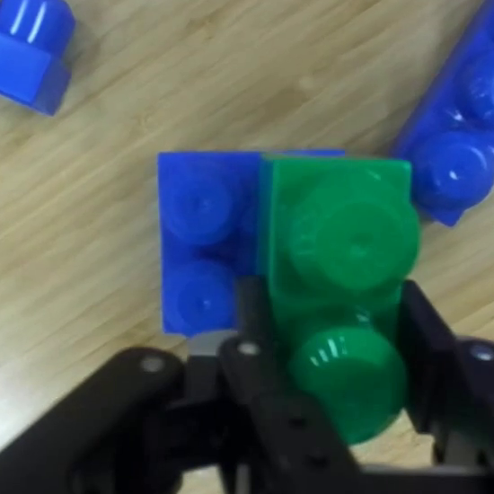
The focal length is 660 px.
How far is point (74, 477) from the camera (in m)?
0.09
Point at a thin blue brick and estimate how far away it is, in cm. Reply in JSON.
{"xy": [493, 87], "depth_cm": 20.7}
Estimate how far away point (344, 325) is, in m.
0.14
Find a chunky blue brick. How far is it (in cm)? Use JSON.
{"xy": [199, 248], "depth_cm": 21.2}
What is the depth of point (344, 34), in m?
0.25
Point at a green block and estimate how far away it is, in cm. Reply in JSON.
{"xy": [356, 229], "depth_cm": 13.8}
